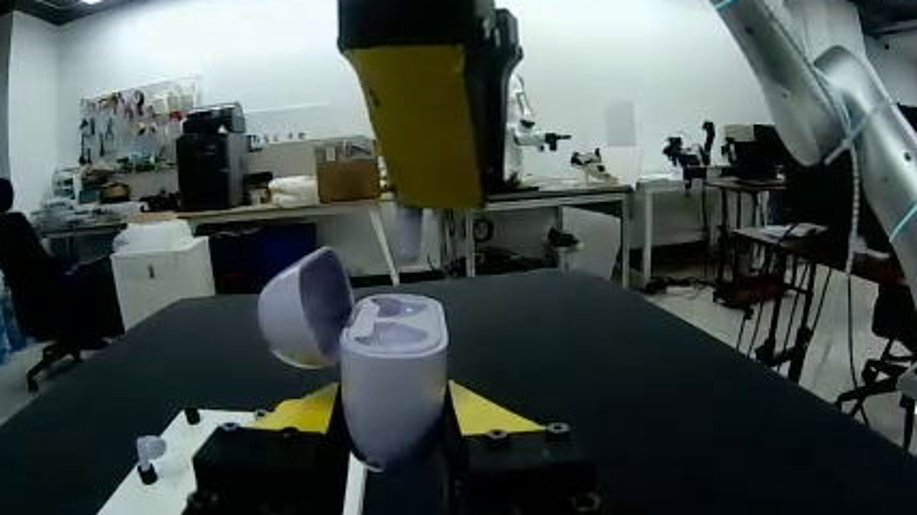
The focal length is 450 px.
To grasp the lid, what opening width is needed?
Answer:
2.3 centimetres
If I'm looking through this camera, how far away is the earbud case?
[A] 9.7 centimetres [B] 6.4 centimetres [C] 22.3 centimetres [D] 14.7 centimetres
Answer:
A
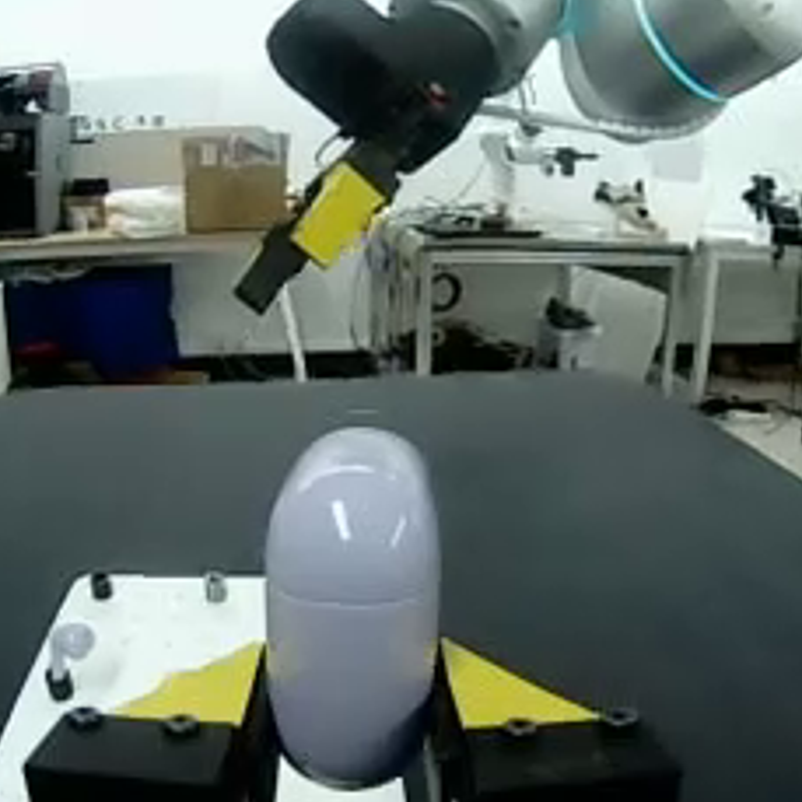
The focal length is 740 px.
To grasp the case, what opening width is needed?
Answer:
2.4 centimetres
If I'm looking through this camera, how far away is the case?
[A] 16.8 centimetres [B] 5.5 centimetres [C] 9.6 centimetres
Answer:
C
